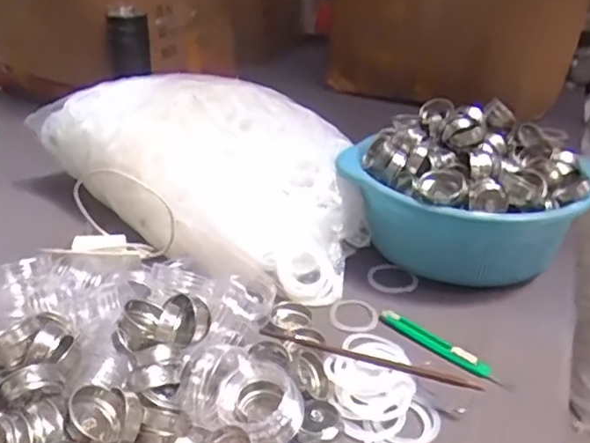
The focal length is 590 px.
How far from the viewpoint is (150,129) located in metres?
0.739

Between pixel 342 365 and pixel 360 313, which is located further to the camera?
pixel 360 313

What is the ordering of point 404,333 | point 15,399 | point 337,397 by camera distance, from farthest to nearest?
point 404,333 → point 337,397 → point 15,399

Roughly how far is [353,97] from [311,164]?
77.8 cm

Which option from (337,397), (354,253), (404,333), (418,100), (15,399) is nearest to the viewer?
(15,399)

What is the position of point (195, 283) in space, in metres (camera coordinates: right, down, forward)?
(-0.090, 0.056, 0.529)

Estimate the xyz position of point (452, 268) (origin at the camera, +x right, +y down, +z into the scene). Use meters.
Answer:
(0.176, 0.052, 0.657)

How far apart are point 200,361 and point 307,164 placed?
0.316 m

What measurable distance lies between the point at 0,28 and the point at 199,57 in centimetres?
38.2

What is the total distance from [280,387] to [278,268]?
172 millimetres

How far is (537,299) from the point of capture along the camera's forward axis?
2.190ft

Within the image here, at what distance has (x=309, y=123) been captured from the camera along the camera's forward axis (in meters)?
0.757

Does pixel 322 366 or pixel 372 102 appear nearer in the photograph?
pixel 322 366

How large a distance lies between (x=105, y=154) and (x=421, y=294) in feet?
1.388

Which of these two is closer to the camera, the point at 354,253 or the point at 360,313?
the point at 360,313

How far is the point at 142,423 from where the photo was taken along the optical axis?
1.343 ft

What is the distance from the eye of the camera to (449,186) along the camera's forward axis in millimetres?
622

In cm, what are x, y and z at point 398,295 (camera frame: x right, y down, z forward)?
(11.7, 8.3, 66.0)

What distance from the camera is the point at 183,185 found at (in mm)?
673

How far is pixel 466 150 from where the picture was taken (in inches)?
26.62

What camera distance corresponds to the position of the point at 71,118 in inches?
31.08

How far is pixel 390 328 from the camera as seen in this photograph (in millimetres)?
604

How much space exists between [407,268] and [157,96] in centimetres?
40.0
